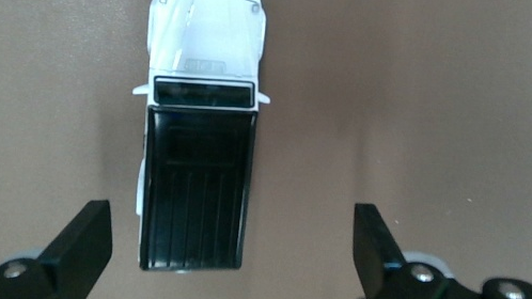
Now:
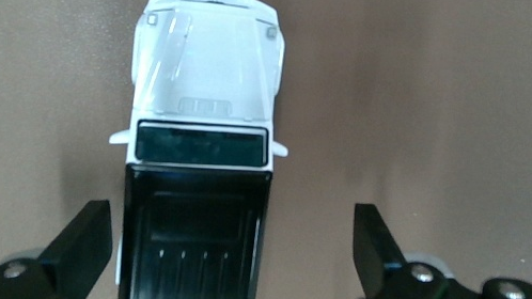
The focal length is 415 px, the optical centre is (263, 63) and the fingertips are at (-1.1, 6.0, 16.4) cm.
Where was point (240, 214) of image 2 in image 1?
[234, 144]
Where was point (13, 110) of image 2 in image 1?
[49, 78]
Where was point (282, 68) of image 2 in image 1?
[264, 39]
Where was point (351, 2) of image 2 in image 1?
out of view
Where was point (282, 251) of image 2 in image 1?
[271, 190]
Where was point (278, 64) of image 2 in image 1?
[261, 34]
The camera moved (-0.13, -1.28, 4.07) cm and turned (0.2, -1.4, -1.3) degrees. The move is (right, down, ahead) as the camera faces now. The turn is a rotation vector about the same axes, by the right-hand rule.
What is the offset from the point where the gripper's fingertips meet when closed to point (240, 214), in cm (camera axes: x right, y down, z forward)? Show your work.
In image 1: (234, 144)
Lens distortion: small
Corrected for the turn = (234, 144) rotated by (-0.2, 1.4, 1.3) degrees = (242, 145)
Shift in y = 145 − 214 = -69 px
Pixels from centre = 145 − 63 = 82 px
Depth = (focal length × move down − pixels from centre × move ahead) / shift = (415 × (-1.28) − 82 × 4.07) / (-69) = (-531.2 − 333.74) / (-69) = -864.94 / (-69) = 12.5 cm
Right of the camera = (x − centre x) × depth / focal length = (240 − 263) × 12.5 / 415 = -0.7 cm
Down from the camera = (y − centre y) × depth / focal length = (214 − 63) × 12.5 / 415 = 4.5 cm
Offset = (right, down, depth) − fingertips = (-0.7, 4.5, 12.5) − (-1.1, 6.0, 16.4) = (0.4, -1.5, -3.9) cm
Is that point where the fingertips would close? no
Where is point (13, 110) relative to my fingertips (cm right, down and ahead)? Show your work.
In image 1: (49, 78)
Lens distortion: small
Corrected for the turn = (49, 78) rotated by (-0.2, 1.4, 1.3) degrees = (61, 75)
Shift in x = 61 − 13 = 48 px
Pixels from centre = 61 − 263 = -202 px
Depth = (focal length × move right − pixels from centre × move ahead) / shift = (415 × (-0.13) − (-202) × 4.07) / 48 = (-53.95 − (-822.14)) / 48 = 768.19 / 48 = 16.0 cm
Right of the camera = (x − centre x) × depth / focal length = (13 − 263) × 16.0 / 415 = -9.6 cm
Down from the camera = (y − centre y) × depth / focal length = (110 − 63) × 16.0 / 415 = 1.8 cm
Offset = (right, down, depth) − fingertips = (-9.6, 1.8, 16.0) − (-1.1, 6.0, 16.4) = (-8.5, -4.2, -0.4) cm
Is that point where the fingertips would close? no
